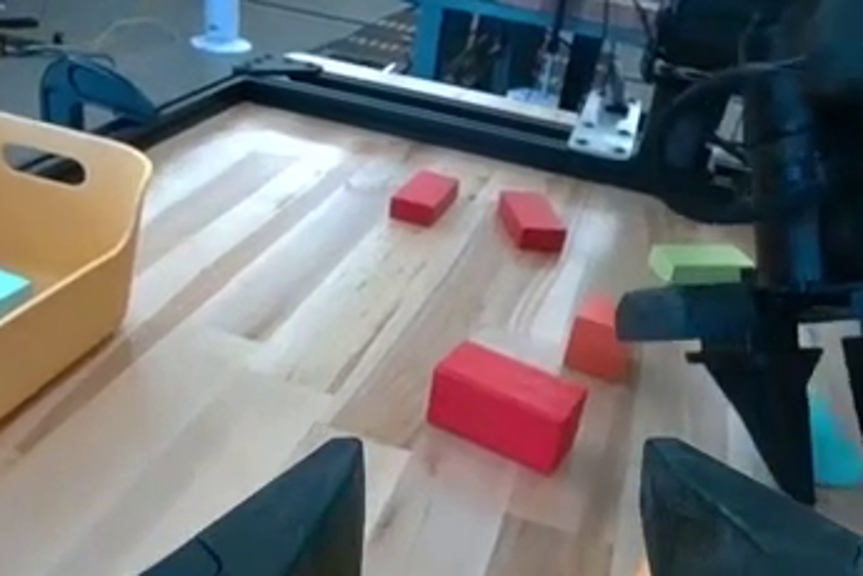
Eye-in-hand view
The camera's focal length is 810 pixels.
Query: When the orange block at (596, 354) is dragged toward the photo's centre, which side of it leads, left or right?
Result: left
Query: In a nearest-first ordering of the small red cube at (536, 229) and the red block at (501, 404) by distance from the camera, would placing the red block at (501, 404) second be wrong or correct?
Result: wrong
